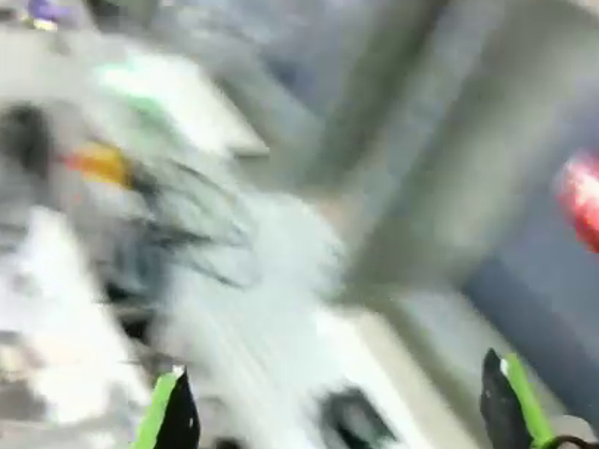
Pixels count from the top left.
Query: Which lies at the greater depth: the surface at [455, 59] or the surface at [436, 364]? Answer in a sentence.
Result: That's the surface at [436, 364].
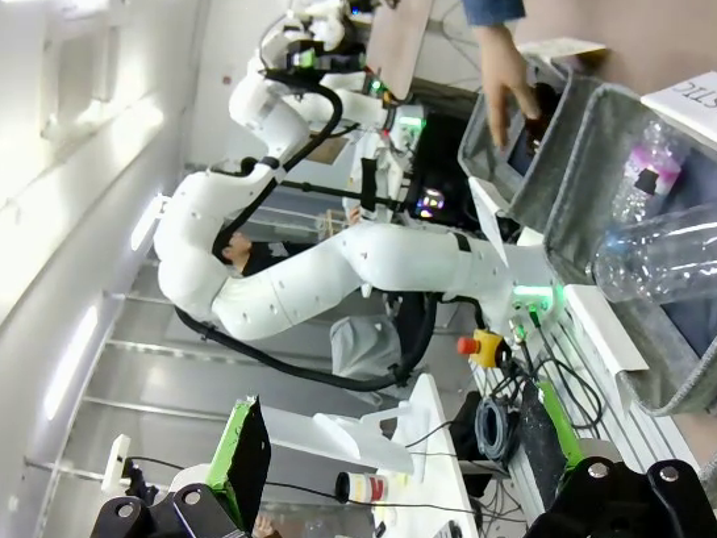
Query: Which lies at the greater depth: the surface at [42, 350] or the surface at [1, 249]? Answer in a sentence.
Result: That's the surface at [42, 350].
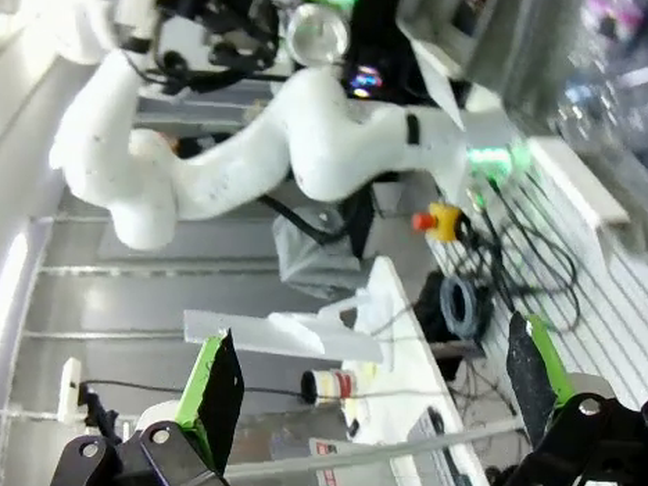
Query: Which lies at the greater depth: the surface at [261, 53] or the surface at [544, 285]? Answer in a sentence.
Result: That's the surface at [544, 285].
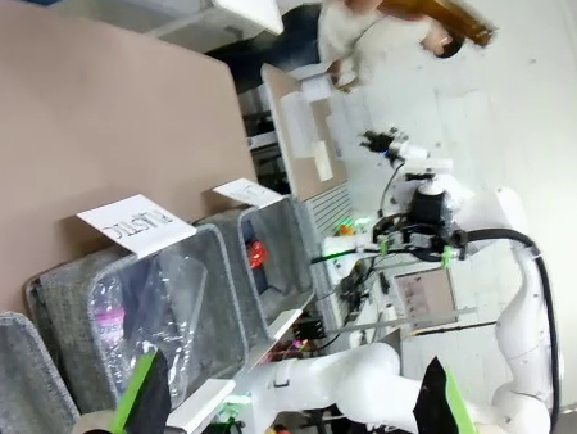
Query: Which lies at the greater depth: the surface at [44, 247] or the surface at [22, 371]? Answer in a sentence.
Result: That's the surface at [44, 247].
